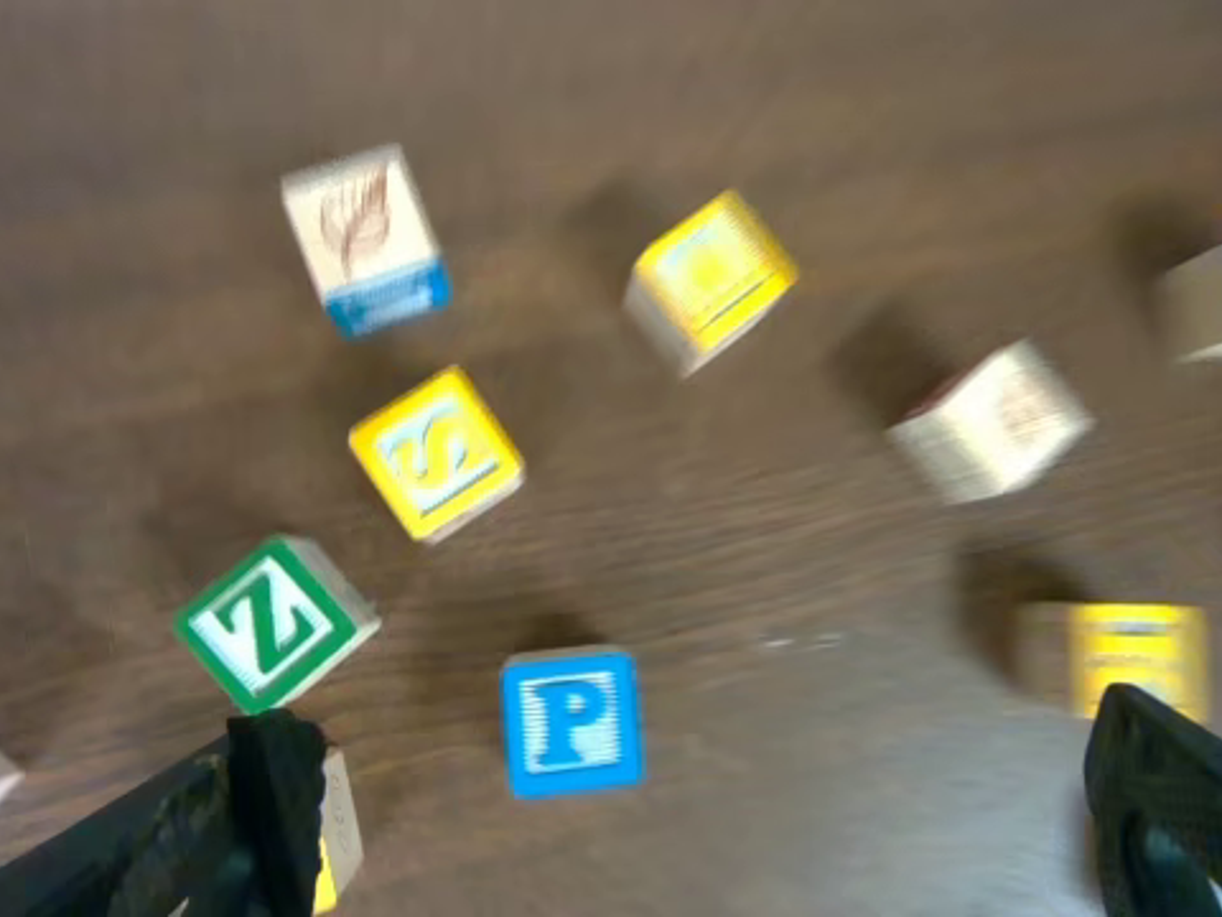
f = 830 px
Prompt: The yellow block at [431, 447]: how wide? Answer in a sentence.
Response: It measures about 3.3 centimetres.

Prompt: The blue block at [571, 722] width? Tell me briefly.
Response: 3.3 centimetres wide.

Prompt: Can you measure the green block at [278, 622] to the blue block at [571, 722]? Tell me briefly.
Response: Estimated: 7.4 centimetres.

